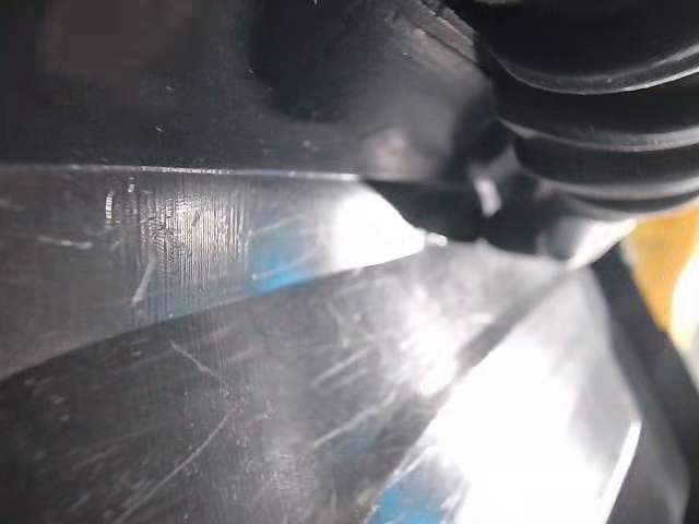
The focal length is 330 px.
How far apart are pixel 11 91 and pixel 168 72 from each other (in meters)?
0.028

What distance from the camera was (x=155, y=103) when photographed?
0.066 meters

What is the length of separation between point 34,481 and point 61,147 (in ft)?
0.171

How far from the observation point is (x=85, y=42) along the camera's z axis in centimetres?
4.6

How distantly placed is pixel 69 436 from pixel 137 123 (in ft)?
0.188

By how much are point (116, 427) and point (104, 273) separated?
25 millimetres

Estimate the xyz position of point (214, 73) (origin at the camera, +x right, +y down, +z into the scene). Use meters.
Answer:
(-0.029, -0.040, 0.066)

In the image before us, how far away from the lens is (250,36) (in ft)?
0.214

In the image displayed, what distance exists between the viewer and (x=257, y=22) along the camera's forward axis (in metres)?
0.065

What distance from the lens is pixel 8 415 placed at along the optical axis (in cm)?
4.4

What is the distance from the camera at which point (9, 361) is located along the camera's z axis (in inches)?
1.76

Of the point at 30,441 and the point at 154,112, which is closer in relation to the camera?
the point at 30,441

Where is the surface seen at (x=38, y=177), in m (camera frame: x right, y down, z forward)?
(-0.049, -0.014, 0.050)

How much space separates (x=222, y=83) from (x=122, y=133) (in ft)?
0.073

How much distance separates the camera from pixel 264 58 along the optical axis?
69 millimetres

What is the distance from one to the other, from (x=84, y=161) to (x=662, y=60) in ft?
0.311

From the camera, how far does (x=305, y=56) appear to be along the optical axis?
74 millimetres

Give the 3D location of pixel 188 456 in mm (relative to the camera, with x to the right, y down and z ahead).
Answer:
(-31, 33, 59)

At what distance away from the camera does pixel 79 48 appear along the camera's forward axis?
0.150 ft
